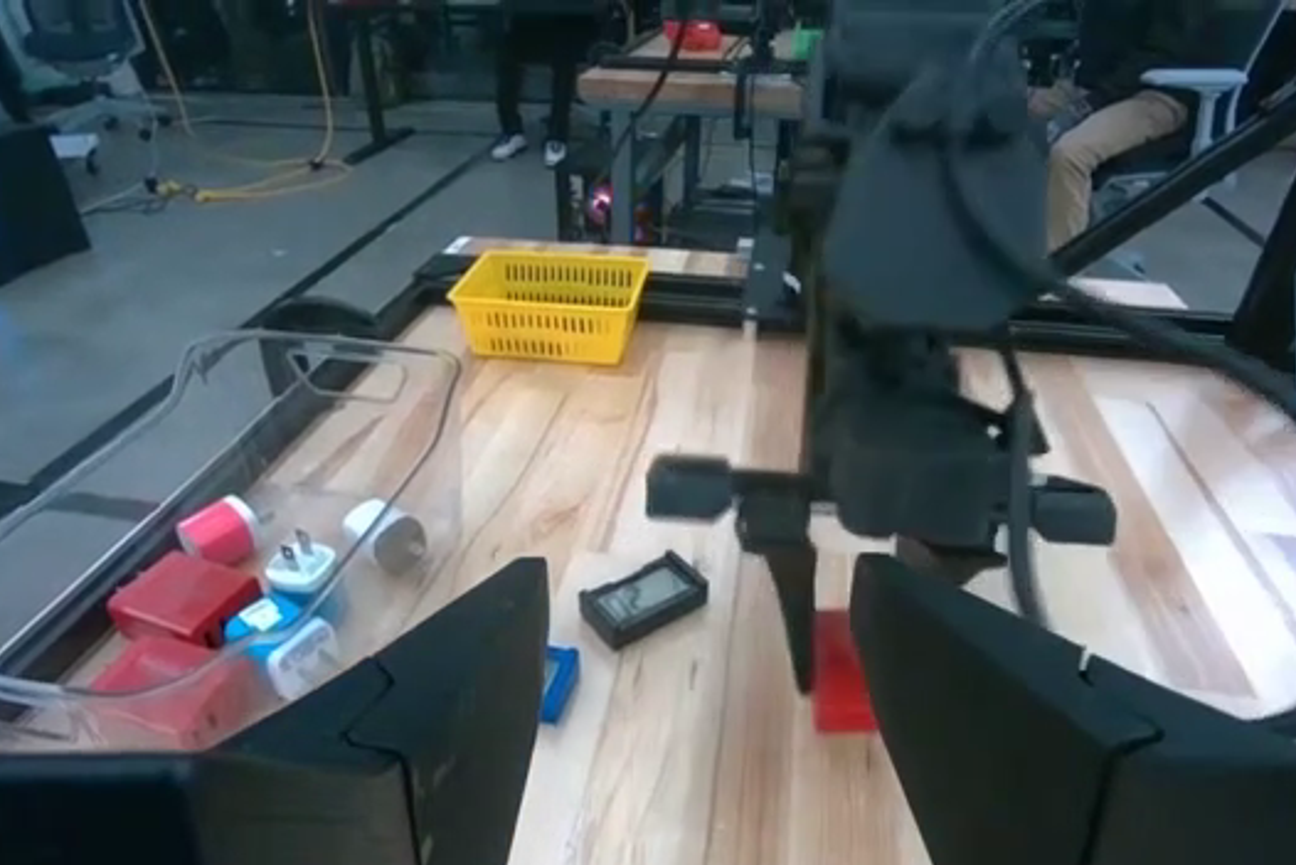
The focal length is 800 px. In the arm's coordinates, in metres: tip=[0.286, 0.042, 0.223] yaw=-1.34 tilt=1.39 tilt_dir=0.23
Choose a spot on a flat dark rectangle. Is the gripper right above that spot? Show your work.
Flat dark rectangle: at (646, 597)
Spot straight below the gripper: below the image
Gap right in the image ≈ -0.008 m
Gap up in the image ≈ 0.249 m
Image right, in the arm's axes = (cos(yaw), sin(yaw)) = (cos(-1.34), sin(-1.34)) = (0.229, -0.973)
Image up, in the arm's axes = (-sin(yaw), cos(yaw)) = (0.973, 0.229)
Move = gap right · image right + gap up · image up = -0.008 · (0.229, -0.973) + 0.249 · (0.973, 0.229) = (0.240, 0.065) m
New position = tip + move = (0.286, 0.042) + (0.240, 0.065) = (0.526, 0.107) m
Distance to move = √(0.240² + 0.065²) = 0.249 m
Lined up (within 0.02 m)? 0.249 ≥ 0.02, so no
